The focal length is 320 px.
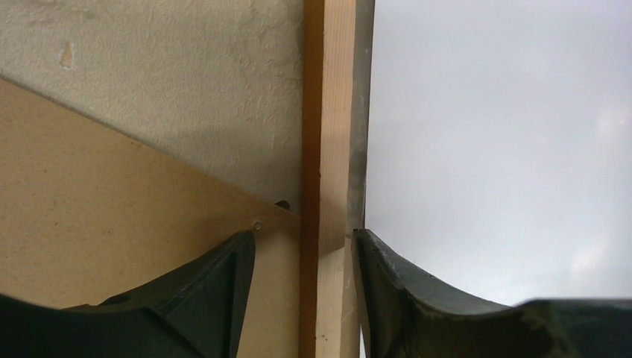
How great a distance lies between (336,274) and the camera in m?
0.16

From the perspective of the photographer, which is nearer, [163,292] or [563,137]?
[163,292]

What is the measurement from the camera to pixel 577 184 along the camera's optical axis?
0.941 ft

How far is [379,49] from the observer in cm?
16.9

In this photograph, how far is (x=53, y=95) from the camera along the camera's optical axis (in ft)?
0.37

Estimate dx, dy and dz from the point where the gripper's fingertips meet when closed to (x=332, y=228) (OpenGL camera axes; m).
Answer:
(0.013, 0.003, -0.002)

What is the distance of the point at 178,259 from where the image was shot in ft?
0.46

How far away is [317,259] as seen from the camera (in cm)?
15.2

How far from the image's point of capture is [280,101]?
0.495 ft

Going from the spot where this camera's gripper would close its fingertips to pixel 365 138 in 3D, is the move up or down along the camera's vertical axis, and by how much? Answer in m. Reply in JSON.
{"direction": "up", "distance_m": 0.049}

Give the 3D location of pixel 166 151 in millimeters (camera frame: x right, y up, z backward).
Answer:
(-65, 13, -133)

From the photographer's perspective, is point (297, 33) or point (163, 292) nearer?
point (163, 292)

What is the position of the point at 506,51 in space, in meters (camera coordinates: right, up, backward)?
(0.124, 0.087, -0.213)

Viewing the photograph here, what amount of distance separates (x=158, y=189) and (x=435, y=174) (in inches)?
6.25

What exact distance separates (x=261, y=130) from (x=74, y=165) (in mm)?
74

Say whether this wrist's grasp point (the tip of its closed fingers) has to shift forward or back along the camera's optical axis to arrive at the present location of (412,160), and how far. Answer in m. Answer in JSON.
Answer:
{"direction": "forward", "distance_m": 0.046}

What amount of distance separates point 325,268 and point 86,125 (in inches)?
4.50

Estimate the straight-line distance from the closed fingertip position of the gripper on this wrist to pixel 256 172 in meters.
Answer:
0.04

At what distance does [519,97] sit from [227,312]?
0.24 m

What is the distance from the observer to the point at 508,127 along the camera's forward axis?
0.749ft

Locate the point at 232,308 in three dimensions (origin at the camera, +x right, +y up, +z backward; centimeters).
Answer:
(-3.0, -4.2, -10.7)

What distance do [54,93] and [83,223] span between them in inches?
1.92

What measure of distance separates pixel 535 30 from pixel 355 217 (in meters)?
0.18

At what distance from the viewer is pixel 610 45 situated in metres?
0.27

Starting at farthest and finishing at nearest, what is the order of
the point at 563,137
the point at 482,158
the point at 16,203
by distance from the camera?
the point at 563,137, the point at 482,158, the point at 16,203

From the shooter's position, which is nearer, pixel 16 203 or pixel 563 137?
pixel 16 203

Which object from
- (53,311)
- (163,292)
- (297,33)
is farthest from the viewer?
(297,33)
